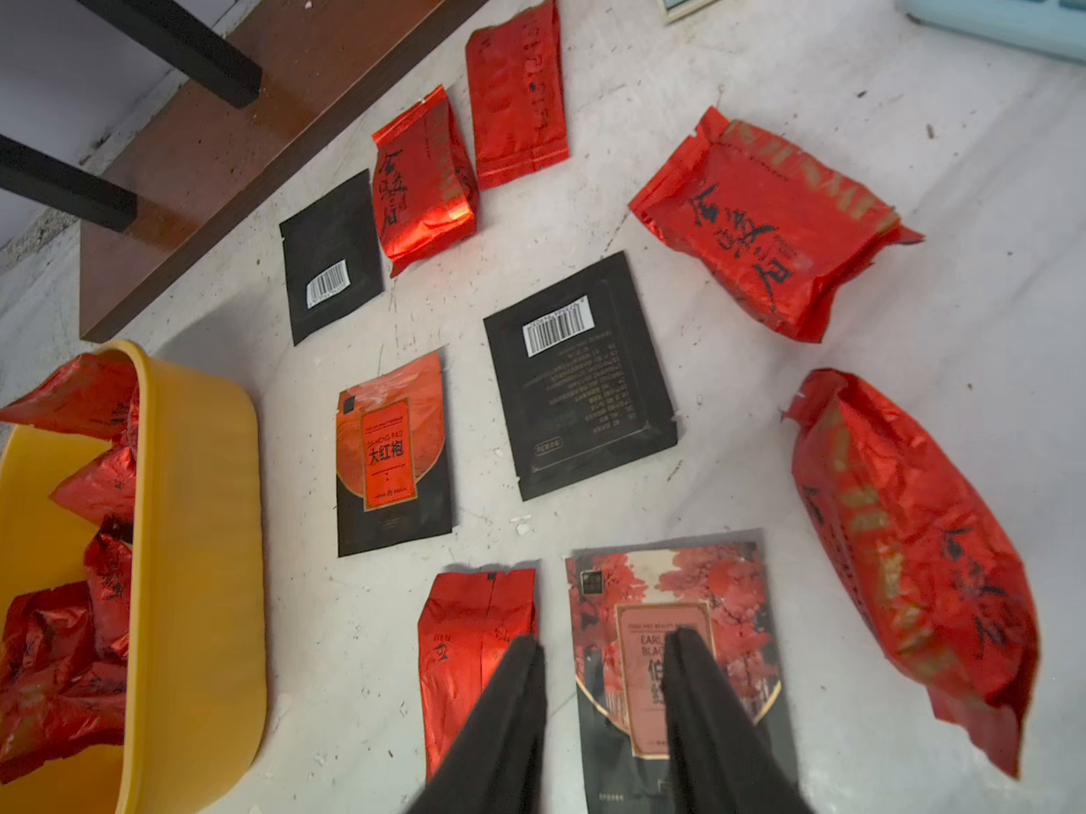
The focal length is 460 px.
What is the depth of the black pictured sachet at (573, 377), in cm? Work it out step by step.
Physical span ≈ 8.8 cm
Edge pixels: (546, 289), (603, 471)
Span in the image = sqrt((603 - 546)^2 + (471 - 289)^2) = 191 px
Distance = focal length * physical span / span in the image = 460 * 8.8 / 191 = 21.2 cm
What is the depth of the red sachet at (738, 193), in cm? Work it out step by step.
Physical span ≈ 8.6 cm
Edge pixels: (681, 145), (845, 282)
Span in the image = sqrt((845 - 681)^2 + (282 - 145)^2) = 214 px
Distance = focal length * physical span / span in the image = 460 * 8.6 / 214 = 18.5 cm
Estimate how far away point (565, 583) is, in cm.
20.2
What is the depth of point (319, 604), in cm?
25.3
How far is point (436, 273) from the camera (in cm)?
26.2
